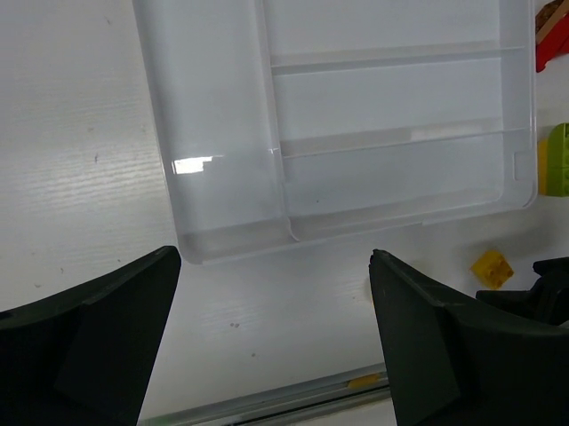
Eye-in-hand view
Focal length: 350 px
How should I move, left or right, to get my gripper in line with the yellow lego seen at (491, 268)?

right

